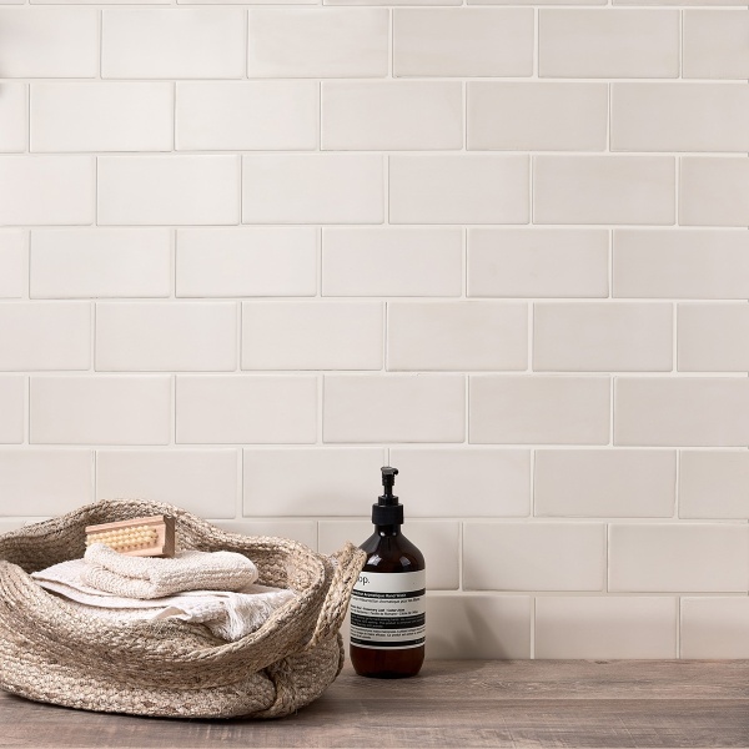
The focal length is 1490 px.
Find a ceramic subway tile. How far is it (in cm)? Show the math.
Location: (533, 556)
Endpoints: (463, 556), (604, 557)
Span in pixels = √((604 − 463)² + (557 − 556)²) = 141 px
Physical span ≈ 15.3 cm
Distance = focal length × physical span ÷ span in pixels = 1490 × 15.3 ÷ 141 = 161.7 cm
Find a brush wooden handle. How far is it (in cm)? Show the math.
Location: (136, 536)
Endpoints: (86, 534), (174, 537)
Span in pixels = √((174 − 86)² + (537 − 534)²) = 88 px
Physical span ≈ 8.5 cm
Distance = focal length × physical span ÷ span in pixels = 1490 × 8.5 ÷ 88 = 143.9 cm
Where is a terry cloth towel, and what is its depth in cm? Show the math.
Location: (174, 607)
Endpoints: (31, 574), (293, 597)
Span in pixels = √((293 − 31)² + (597 − 574)²) = 263 px
Physical span ≈ 24.1 cm
Distance = focal length × physical span ÷ span in pixels = 1490 × 24.1 ÷ 263 = 136.5 cm
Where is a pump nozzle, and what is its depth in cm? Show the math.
Location: (387, 501)
Endpoints: (387, 524), (388, 466)
Span in pixels = √((388 − 387)² + (524 − 466)²) = 58 px
Physical span ≈ 6.0 cm
Distance = focal length × physical span ÷ span in pixels = 1490 × 6.0 ÷ 58 = 154.1 cm
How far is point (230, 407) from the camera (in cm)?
161.5
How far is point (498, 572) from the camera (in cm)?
161.6
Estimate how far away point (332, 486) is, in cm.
161.3
